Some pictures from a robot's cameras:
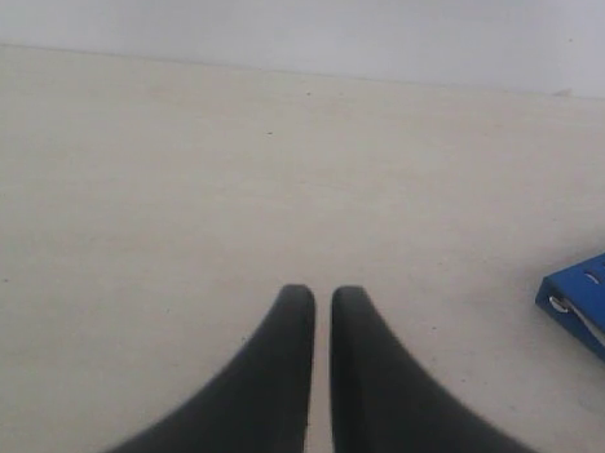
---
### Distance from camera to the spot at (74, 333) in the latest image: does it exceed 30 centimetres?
Yes.

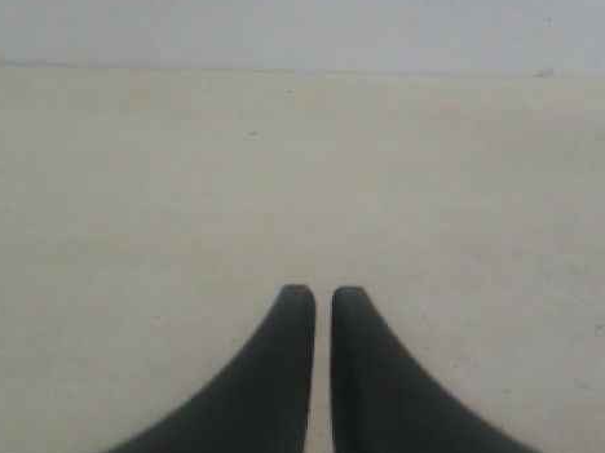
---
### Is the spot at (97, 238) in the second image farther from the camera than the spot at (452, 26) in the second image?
No.

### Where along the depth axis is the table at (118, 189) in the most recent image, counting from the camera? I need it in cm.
48.0

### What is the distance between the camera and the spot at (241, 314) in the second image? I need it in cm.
38.3

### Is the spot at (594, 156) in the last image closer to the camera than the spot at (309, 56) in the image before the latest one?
Yes.

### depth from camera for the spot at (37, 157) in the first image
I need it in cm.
48.8

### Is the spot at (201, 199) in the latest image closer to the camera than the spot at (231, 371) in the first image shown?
No.

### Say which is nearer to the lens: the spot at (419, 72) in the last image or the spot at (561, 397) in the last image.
spot at (561, 397) in the last image

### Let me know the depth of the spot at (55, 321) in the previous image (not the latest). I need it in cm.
36.3

